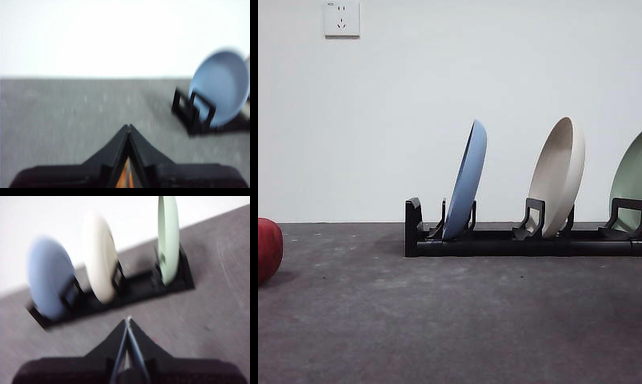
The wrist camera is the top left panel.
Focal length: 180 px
Q: Still short of the rack at <193, 113> after the jaws advance 10 centimetres straight ahead? Format: JSON
A: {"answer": true}
Q: gripper has to go left to reach the rack at <193, 113>? Format: JSON
A: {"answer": false}
